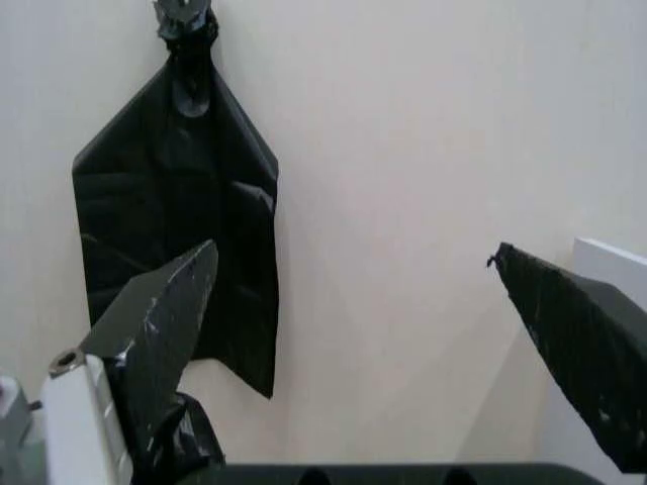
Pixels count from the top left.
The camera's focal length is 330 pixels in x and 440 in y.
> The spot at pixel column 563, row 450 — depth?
Around 20.9 inches.
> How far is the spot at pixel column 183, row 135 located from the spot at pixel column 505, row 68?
Approximately 18.6 inches.
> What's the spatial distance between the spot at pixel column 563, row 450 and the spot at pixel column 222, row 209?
Around 24.4 inches.
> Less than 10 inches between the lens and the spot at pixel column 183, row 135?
no
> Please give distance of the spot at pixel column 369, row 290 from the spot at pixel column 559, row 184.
My estimate is 12.6 inches.
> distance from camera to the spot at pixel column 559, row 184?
I'd estimate 19.9 inches.
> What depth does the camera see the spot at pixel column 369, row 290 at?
I'd estimate 20.8 inches.
